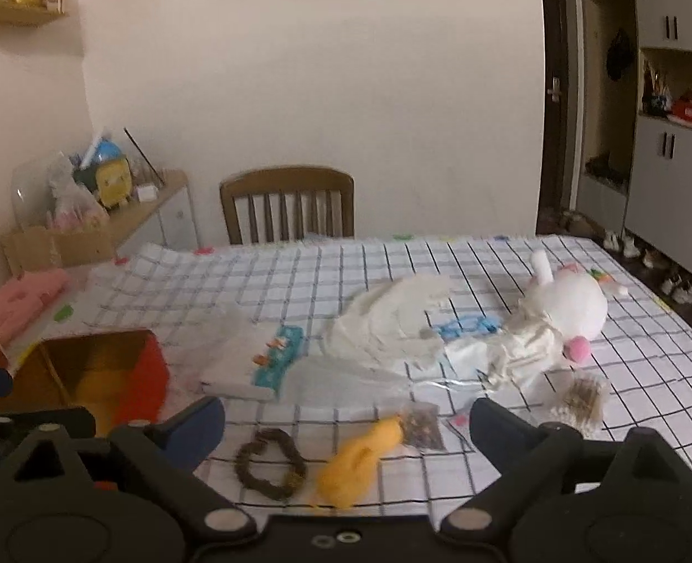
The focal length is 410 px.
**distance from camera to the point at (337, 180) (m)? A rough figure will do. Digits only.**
1.2

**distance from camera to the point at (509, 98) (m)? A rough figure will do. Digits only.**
1.3

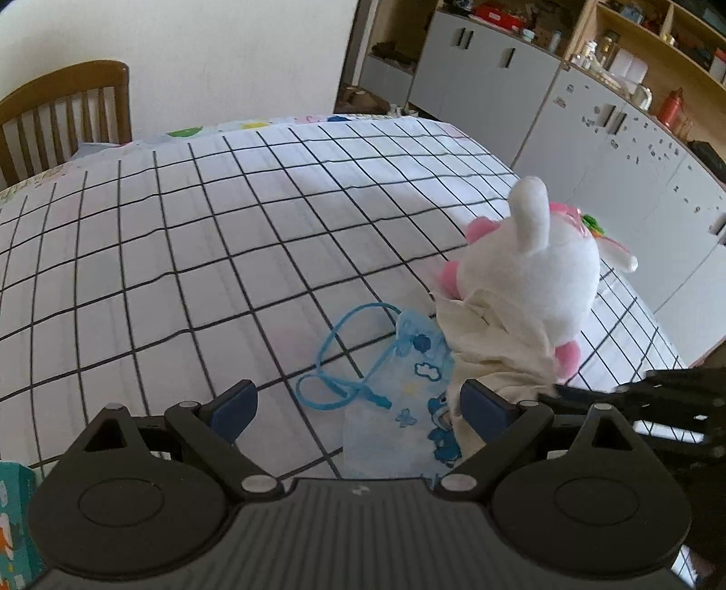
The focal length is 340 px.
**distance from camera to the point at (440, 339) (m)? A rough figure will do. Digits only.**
0.2

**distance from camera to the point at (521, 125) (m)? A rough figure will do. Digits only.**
1.6

